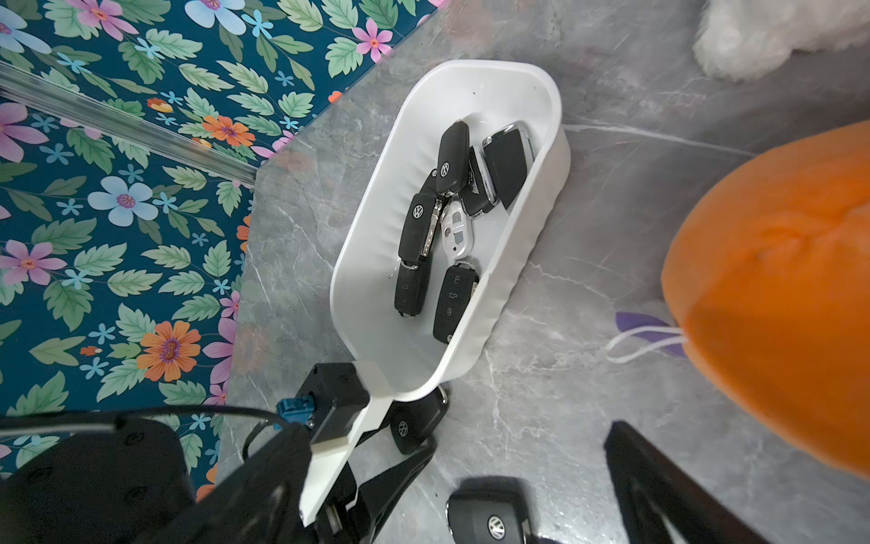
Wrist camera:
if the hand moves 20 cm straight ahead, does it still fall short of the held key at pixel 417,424 No.
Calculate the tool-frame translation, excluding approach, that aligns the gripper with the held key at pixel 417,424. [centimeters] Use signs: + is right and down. (-2.6, 14.7)
